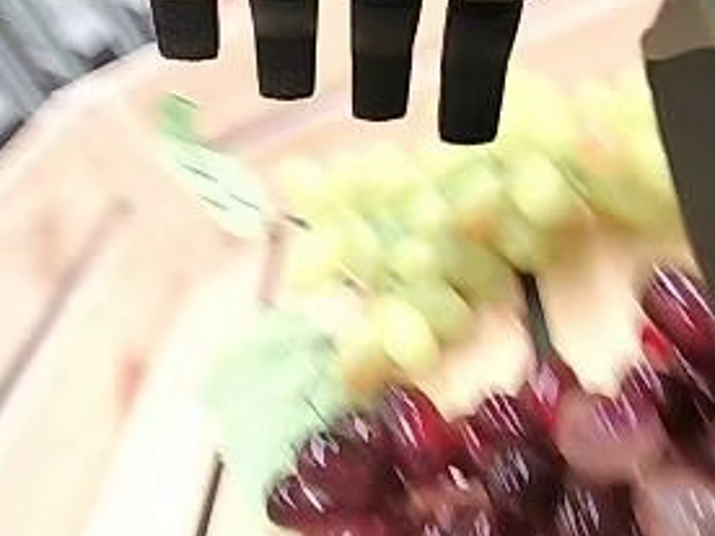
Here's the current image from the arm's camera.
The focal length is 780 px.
> Which is the closer of the two, the spot at pixel (294, 482) or the spot at pixel (306, 66)?
the spot at pixel (306, 66)
> distance from camera to the spot at pixel (431, 275)? Round it.
31 centimetres
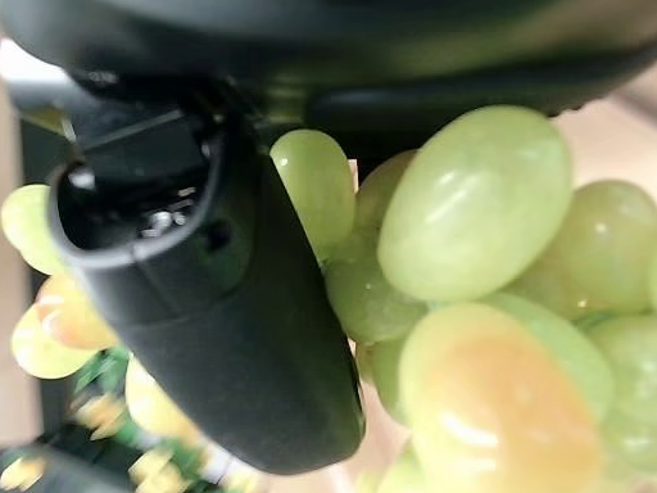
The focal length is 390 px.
> Which is the closer of the two, the spot at pixel (610, 455) or the spot at pixel (477, 408)?
the spot at pixel (477, 408)
> distance from camera to the spot at pixel (358, 419)? Round it.
9 centimetres
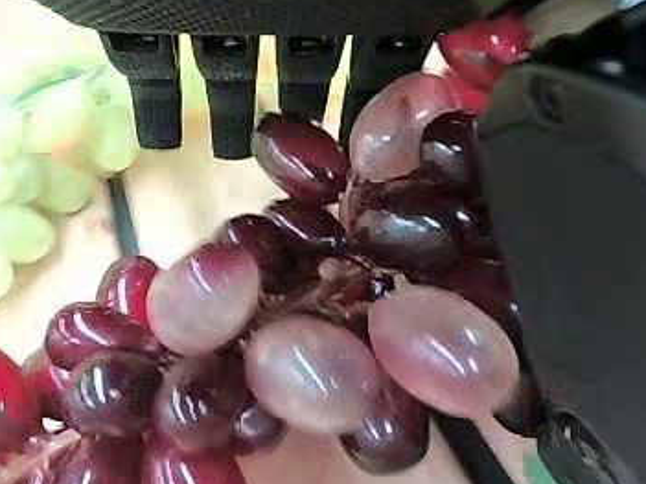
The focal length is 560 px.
> Which is the closer of the two, the spot at pixel (83, 229) or the spot at pixel (617, 473)?
the spot at pixel (617, 473)
> distance from camera to the spot at pixel (530, 126)? Round it.
6 centimetres
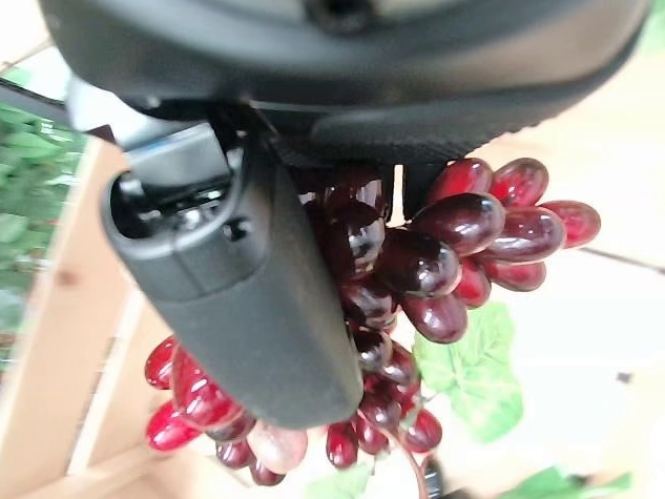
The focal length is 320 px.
> Which is the closer of the two, the spot at pixel (18, 448) or the spot at pixel (148, 110)?
the spot at pixel (148, 110)
> distance from camera to the spot at pixel (166, 66)? Round it.
4 centimetres
